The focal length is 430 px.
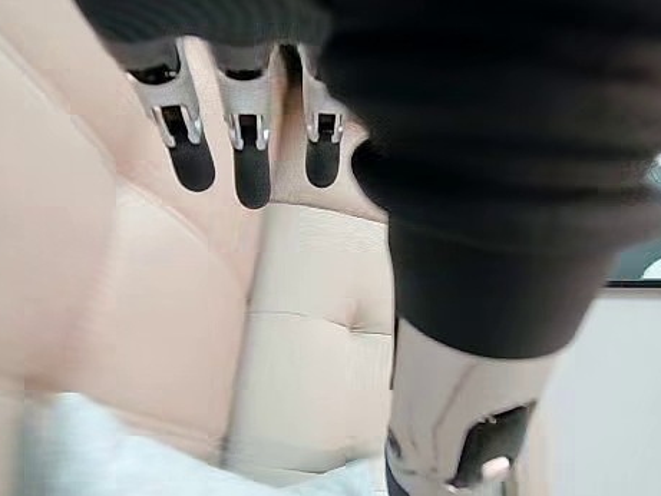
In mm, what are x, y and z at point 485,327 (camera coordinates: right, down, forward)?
(20, 11, 58)

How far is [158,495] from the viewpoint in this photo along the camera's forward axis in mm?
262

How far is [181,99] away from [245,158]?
36 millimetres

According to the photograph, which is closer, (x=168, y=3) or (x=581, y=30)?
(x=581, y=30)

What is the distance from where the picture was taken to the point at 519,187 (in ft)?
0.161

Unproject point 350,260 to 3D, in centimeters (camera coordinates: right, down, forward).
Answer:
(3.1, 2.0, 69.7)

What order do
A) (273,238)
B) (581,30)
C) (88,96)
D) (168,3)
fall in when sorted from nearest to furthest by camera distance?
(581,30) → (168,3) → (88,96) → (273,238)

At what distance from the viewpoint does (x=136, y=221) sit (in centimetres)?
39.8

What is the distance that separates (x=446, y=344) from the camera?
61 mm

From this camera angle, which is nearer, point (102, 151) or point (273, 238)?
point (102, 151)

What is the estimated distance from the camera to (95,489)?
0.241 metres

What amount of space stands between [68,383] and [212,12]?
1.067ft

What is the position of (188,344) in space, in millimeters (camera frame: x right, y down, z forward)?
(-159, 108, 470)

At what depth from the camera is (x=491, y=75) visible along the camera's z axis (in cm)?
4.5

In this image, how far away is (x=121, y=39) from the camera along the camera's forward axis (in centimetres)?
7.7

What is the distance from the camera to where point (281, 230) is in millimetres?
684

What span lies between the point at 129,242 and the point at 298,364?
0.296m

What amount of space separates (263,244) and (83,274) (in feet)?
1.150

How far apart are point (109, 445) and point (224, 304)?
0.996 ft

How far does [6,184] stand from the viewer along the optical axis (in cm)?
26.5

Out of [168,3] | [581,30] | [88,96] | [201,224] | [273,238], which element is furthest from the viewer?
[273,238]

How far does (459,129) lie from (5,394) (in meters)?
0.313

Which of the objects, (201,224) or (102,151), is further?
(201,224)
